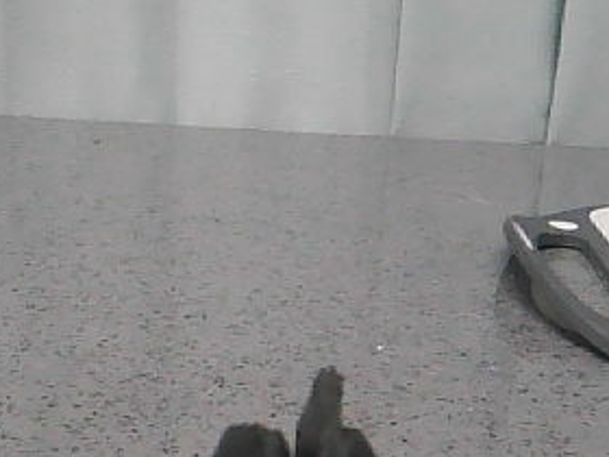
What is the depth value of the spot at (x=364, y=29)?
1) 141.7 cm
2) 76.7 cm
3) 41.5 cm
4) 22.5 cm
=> 2)
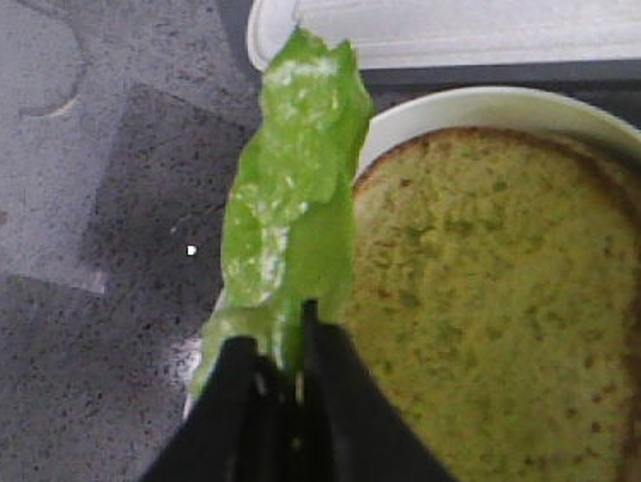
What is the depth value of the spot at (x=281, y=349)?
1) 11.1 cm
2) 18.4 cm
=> 1)
